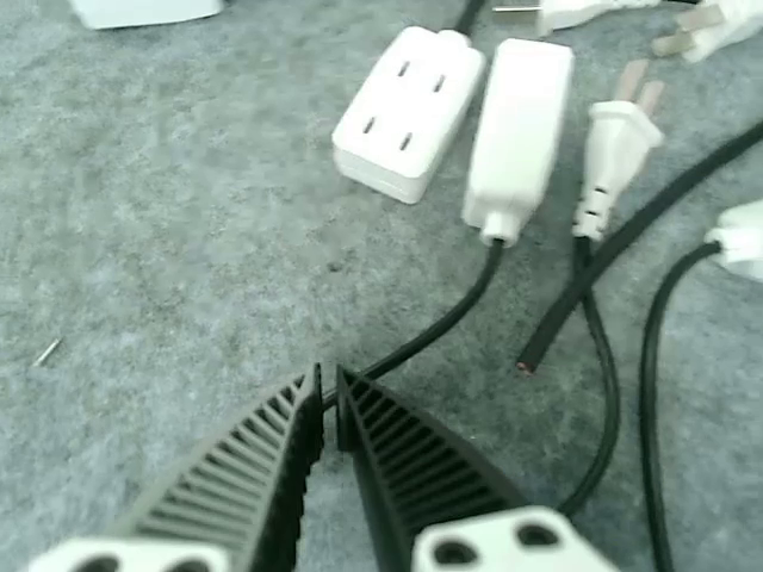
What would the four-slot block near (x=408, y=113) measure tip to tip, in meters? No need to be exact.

0.05 meters.

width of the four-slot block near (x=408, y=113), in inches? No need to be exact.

1 inch.

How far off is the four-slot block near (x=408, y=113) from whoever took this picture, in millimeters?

141 millimeters.

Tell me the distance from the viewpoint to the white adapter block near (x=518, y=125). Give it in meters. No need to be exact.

0.13 meters.

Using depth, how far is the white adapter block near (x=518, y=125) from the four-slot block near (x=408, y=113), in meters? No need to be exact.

0.03 meters.

